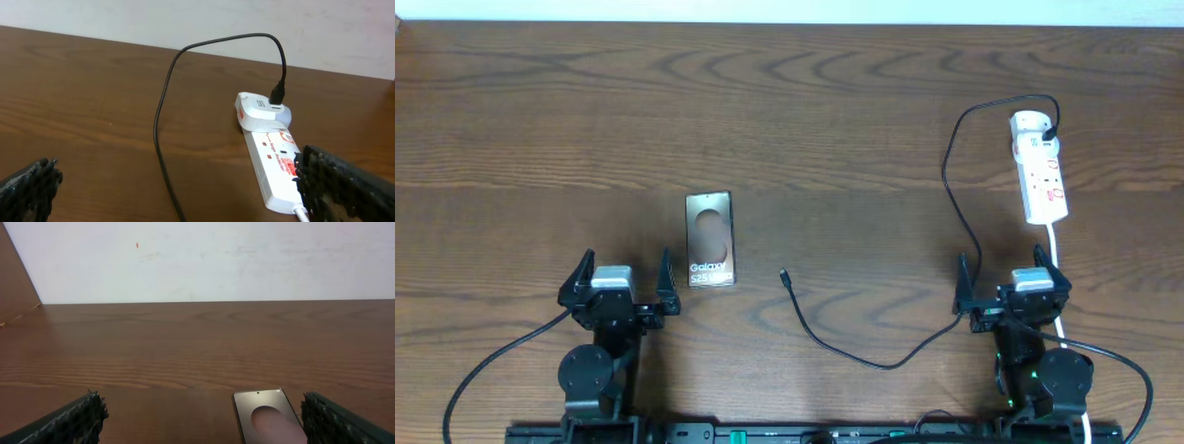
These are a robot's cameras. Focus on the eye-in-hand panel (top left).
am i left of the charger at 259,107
yes

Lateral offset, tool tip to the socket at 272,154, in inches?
right 5.1

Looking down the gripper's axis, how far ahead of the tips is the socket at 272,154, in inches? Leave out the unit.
6.7

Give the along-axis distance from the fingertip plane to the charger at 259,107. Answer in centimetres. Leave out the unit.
22.2

